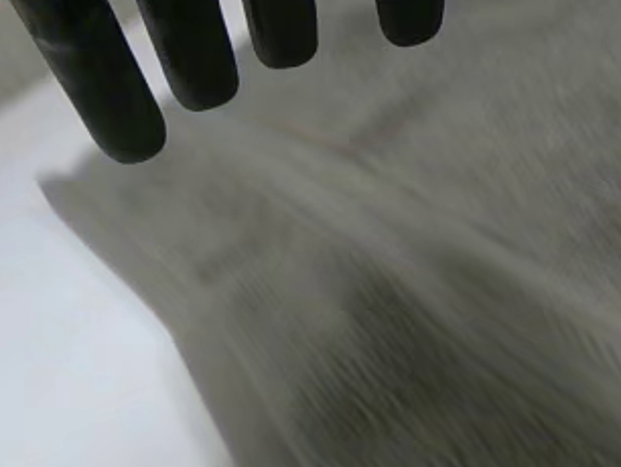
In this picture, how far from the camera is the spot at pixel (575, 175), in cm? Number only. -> 23.7
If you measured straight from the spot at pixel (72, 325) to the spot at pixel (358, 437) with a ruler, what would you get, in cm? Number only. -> 17.1
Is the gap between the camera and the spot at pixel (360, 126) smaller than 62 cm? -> yes
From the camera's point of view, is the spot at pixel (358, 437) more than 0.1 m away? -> yes
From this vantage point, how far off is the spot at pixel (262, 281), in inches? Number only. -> 11.2
